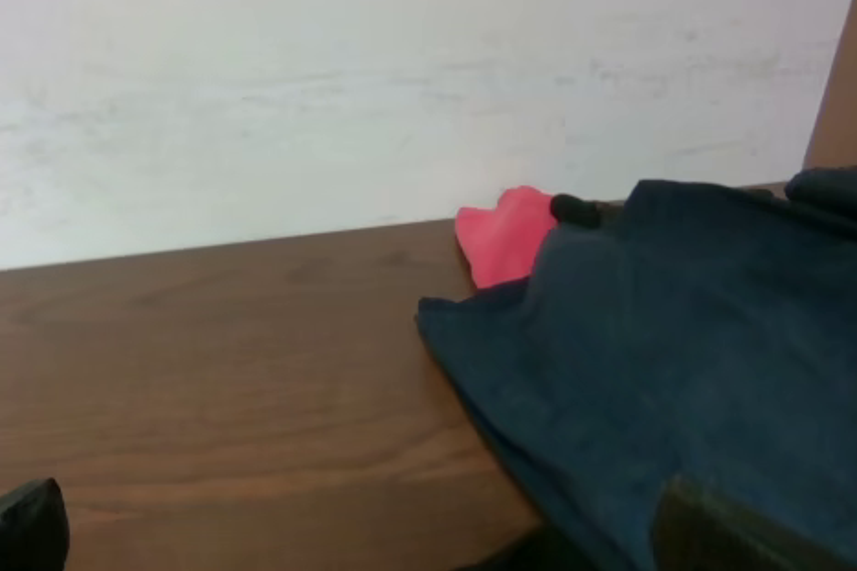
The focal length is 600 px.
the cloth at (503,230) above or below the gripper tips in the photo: above
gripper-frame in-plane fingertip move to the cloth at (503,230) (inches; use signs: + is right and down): [4.8, 3.0]
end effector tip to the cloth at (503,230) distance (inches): 17.0
